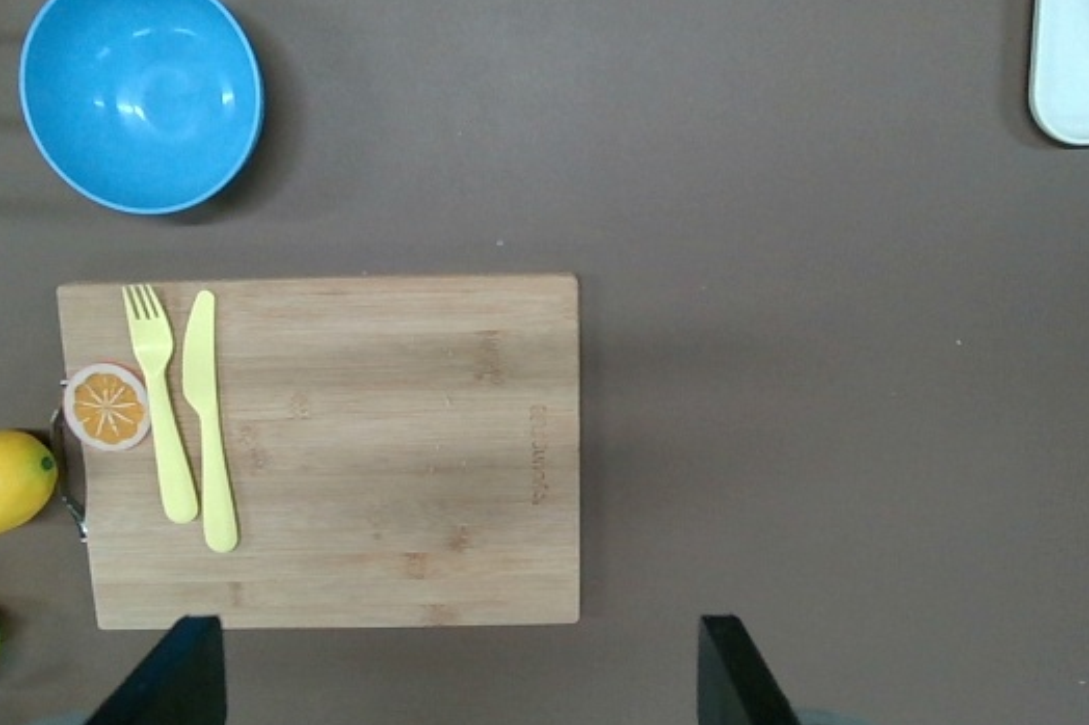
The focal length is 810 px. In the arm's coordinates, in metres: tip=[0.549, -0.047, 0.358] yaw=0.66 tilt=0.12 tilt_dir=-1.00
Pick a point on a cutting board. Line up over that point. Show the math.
Cutting board: at (404, 412)
Where the gripper would land: (503, 313)
Error right in the image ≈ -0.065 m
Error up in the image ≈ -0.064 m
Image right, in the arm's axes = (cos(yaw), sin(yaw)) = (cos(0.66), sin(0.66)) = (0.790, 0.613)
Image up, in the arm's axes = (-sin(yaw), cos(yaw)) = (-0.613, 0.790)
Move = error right * image right + error up * image up = -0.065 * (0.790, 0.613) + (-0.064) * (-0.613, 0.790) = (-0.012, -0.090) m
Goal = tip + move = (0.549, -0.047) + (-0.012, -0.090) = (0.537, -0.137) m
Length of the move = sqrt((-0.012)^2 + (-0.090)^2) = 0.091 m
Lined up before moving (within 0.02 m)? 0.091 >= 0.02, so no
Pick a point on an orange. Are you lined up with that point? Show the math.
Orange: at (107, 412)
Where the gripper would land: (503, 313)
Error right in the image ≈ -0.256 m
Error up in the image ≈ -0.059 m
Image right, in the arm's axes = (cos(yaw), sin(yaw)) = (cos(0.66), sin(0.66)) = (0.790, 0.613)
Image up, in the arm's axes = (-sin(yaw), cos(yaw)) = (-0.613, 0.790)
Move = error right * image right + error up * image up = -0.256 * (0.790, 0.613) + (-0.059) * (-0.613, 0.790) = (-0.166, -0.204) m
Goal = tip + move = (0.549, -0.047) + (-0.166, -0.204) = (0.383, -0.251) m
Length of the move = sqrt((-0.166)^2 + (-0.204)^2) = 0.263 m
Lined up (within 0.02 m)? 0.263 >= 0.02, so no
